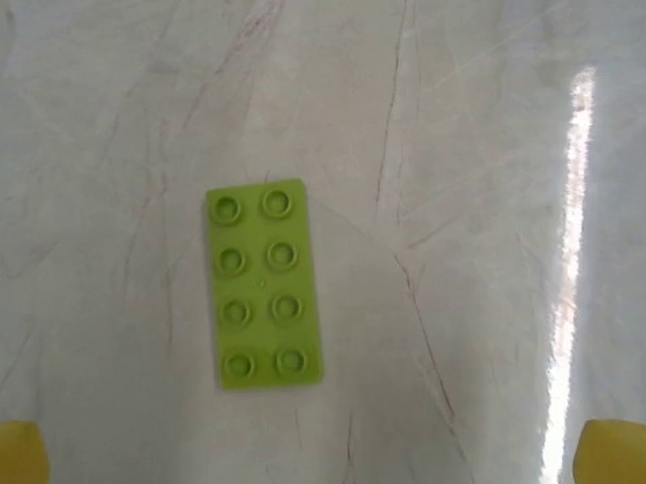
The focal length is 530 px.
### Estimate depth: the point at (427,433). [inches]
6.5

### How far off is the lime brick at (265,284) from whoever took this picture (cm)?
16.2

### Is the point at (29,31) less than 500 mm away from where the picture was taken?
yes

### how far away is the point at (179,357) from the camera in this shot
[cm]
17.3

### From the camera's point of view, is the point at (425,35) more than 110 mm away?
yes

